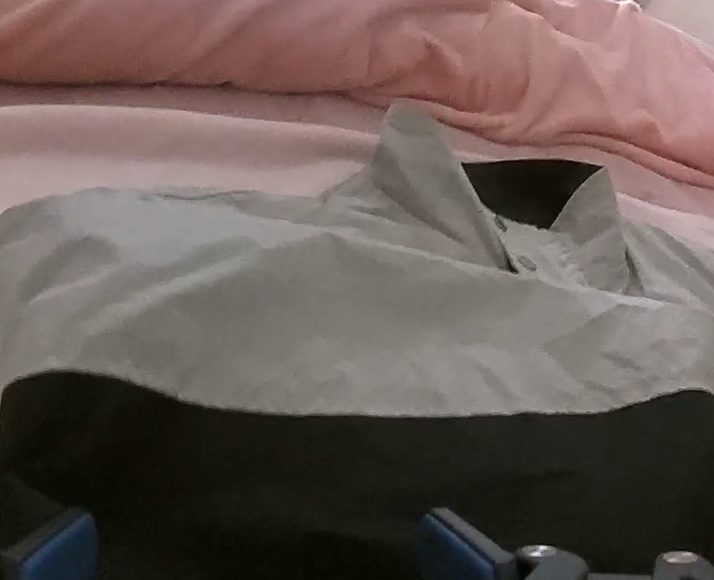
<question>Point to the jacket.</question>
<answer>[291, 317]</answer>
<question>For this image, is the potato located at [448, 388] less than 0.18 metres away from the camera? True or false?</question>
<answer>not in this picture</answer>
